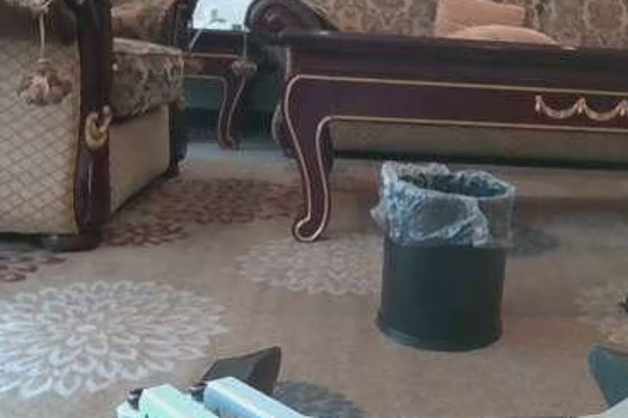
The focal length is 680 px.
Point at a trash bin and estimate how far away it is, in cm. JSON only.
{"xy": [442, 219], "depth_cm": 107.6}
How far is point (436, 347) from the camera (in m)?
1.131
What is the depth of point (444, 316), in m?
1.125
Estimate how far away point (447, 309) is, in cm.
112.2
